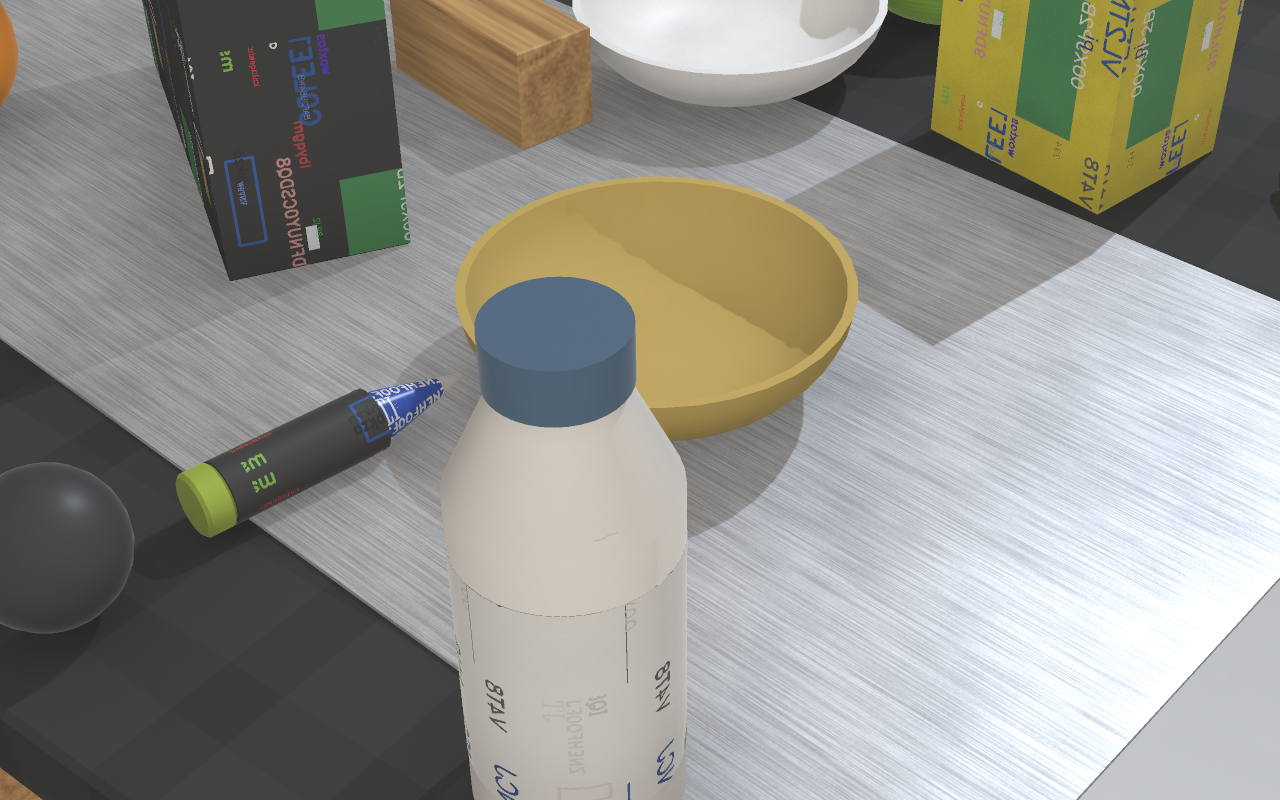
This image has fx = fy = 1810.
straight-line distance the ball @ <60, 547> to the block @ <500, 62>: 0.260 m.
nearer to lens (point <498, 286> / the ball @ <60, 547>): The ball @ <60, 547>.
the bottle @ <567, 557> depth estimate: 0.342 m.
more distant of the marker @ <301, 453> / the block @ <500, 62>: The block.
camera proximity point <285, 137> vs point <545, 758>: Point <545, 758>.
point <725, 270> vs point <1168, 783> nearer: Point <725, 270>.
